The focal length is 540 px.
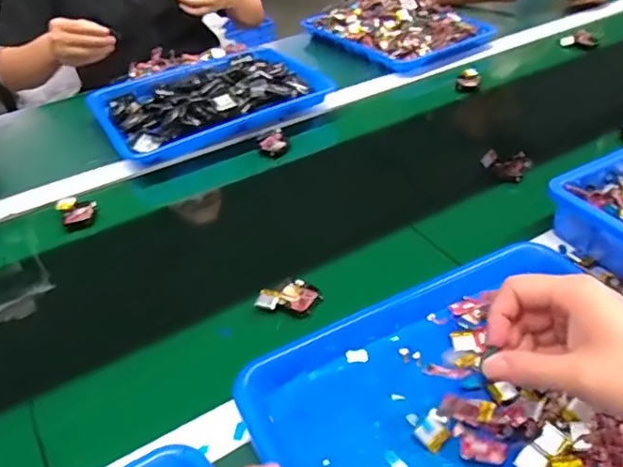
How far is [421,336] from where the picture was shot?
18.89 inches

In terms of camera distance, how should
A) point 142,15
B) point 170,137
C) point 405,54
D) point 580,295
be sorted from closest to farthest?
1. point 580,295
2. point 170,137
3. point 405,54
4. point 142,15

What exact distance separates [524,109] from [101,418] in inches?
47.07

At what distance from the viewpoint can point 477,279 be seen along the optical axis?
0.52m

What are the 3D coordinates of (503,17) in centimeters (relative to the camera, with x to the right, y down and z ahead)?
(38.4, -43.2, 106.4)

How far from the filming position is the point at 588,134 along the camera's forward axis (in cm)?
138.8

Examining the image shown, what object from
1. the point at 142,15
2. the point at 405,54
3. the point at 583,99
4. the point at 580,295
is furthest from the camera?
the point at 583,99

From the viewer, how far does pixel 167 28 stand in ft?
3.52

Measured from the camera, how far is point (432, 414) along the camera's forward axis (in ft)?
1.34

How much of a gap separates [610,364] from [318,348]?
23.7 cm

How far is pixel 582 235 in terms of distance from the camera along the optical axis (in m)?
0.53

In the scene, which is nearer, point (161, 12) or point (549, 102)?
point (161, 12)

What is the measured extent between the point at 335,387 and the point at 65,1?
89.5 centimetres

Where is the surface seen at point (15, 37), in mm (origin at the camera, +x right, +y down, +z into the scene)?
(-552, -367, 1016)

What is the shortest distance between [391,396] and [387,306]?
0.10m

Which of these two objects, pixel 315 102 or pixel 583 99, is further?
pixel 583 99

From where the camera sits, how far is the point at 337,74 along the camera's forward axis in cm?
106.9

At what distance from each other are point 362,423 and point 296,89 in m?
0.55

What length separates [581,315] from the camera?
0.32 meters

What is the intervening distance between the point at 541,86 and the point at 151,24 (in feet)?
2.96

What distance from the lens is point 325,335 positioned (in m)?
0.48

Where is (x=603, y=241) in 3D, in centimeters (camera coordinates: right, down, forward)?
(27.8, 0.7, 50.9)

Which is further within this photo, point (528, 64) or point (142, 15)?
point (528, 64)
